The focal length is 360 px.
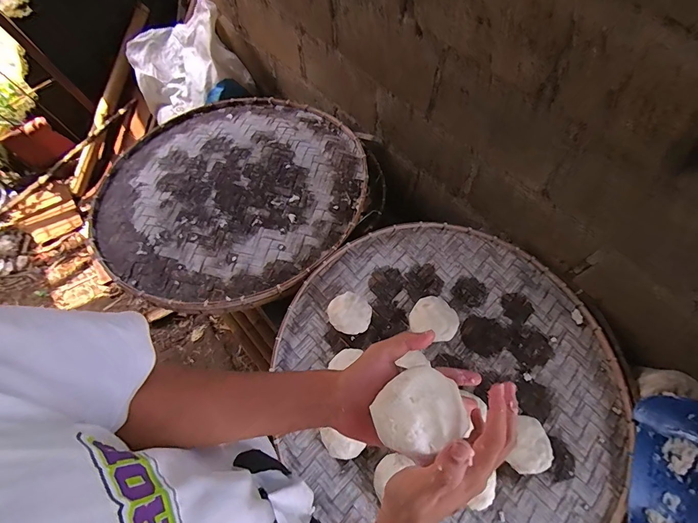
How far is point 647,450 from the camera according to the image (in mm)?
678

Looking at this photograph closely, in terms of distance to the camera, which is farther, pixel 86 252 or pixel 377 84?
pixel 86 252

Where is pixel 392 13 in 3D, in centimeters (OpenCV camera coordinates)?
(8.8, -50.2, 73.3)

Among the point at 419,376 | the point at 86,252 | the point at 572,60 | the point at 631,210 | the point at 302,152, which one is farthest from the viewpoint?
the point at 86,252

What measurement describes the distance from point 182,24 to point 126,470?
1.478 meters

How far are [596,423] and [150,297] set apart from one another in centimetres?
94.6

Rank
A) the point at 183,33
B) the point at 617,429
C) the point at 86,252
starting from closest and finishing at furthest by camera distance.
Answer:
the point at 617,429, the point at 183,33, the point at 86,252

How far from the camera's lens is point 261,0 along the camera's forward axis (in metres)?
1.056

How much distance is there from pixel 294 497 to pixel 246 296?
1.278ft

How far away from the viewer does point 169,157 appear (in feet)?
3.271

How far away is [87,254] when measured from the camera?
147.4cm

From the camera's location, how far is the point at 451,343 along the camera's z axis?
77.9 centimetres

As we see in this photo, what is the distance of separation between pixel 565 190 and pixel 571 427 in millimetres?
461

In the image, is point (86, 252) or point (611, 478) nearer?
point (611, 478)

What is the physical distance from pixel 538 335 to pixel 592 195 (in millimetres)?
311

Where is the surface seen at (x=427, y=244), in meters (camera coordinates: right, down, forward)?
(0.188, -0.041, 0.872)

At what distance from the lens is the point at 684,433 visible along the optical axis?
0.698m

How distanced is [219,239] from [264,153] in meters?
0.283

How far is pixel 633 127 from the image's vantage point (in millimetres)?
545

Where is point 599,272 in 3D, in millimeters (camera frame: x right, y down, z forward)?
(536, 24, 778)

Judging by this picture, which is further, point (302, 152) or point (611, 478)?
point (302, 152)

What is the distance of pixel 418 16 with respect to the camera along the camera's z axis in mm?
692

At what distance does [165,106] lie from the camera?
1.352m
